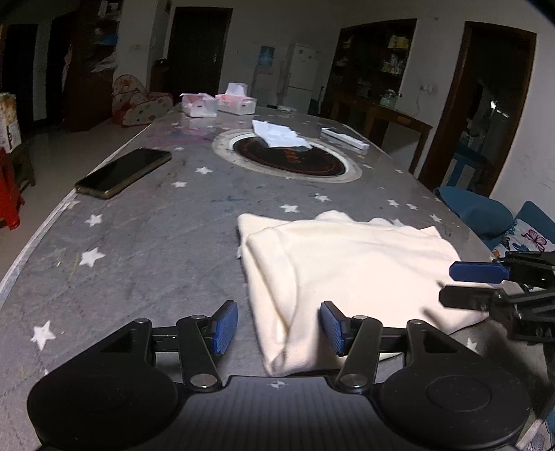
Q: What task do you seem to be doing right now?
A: Handling or folding a cream-coloured cloth on a table.
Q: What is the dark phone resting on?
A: The grey star-patterned table
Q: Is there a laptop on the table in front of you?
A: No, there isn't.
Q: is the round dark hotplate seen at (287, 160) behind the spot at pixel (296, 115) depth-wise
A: No
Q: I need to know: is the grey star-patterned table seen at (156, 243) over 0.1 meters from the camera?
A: Yes
